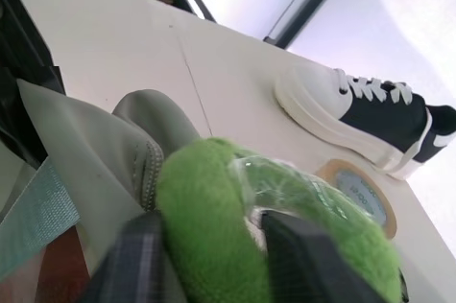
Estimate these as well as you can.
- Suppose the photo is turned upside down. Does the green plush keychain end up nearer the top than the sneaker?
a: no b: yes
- b: yes
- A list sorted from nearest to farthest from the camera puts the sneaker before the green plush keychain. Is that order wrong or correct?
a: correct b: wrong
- b: wrong
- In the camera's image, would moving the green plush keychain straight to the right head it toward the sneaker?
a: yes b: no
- a: yes
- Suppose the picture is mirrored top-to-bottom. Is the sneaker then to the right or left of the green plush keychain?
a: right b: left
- a: right
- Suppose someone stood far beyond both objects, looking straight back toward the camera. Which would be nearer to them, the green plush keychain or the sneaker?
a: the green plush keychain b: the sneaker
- b: the sneaker
